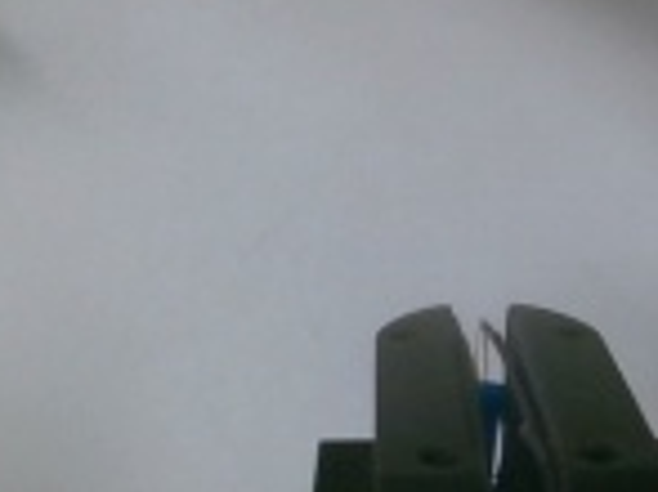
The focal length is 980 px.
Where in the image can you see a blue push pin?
(490,400)

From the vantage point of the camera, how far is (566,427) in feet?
0.251

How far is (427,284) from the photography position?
0.176m

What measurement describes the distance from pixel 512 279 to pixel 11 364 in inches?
3.98

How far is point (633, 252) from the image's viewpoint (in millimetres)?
165

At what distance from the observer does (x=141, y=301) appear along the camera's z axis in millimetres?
196

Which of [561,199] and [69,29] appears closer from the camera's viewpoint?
[561,199]

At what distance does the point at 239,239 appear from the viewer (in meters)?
0.198

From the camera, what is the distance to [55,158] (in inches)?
9.13

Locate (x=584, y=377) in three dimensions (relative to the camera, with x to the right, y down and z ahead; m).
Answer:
(0.023, 0.012, 0.085)

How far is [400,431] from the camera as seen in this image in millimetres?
79

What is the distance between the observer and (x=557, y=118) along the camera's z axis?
0.189 metres

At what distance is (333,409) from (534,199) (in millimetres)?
54

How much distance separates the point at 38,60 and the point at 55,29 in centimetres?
1.1

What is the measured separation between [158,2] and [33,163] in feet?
0.179

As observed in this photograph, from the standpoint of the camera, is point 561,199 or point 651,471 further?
point 561,199

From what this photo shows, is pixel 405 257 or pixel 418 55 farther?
pixel 418 55

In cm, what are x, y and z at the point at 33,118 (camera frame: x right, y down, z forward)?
(-7.1, -3.0, 24.3)
